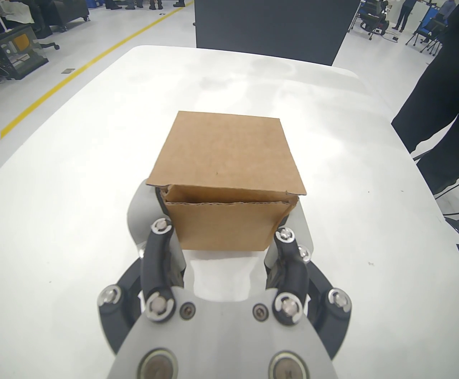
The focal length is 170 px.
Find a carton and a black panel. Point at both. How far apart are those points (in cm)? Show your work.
Carton: pixel (226, 158), depth: about 9.8 cm
Black panel: pixel (265, 29), depth: about 78.8 cm
Gap in the image plane: about 79.9 cm
Depth gap = 78.8 - 9.8 = 69.0 cm
Straight-line distance = sqrt(gap in the image plane^2 + depth gap^2) = sqrt(79.9^2 + 69.0^2) = 105.6 cm
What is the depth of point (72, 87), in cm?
156.5
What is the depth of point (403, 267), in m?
0.156
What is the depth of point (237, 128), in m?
0.119
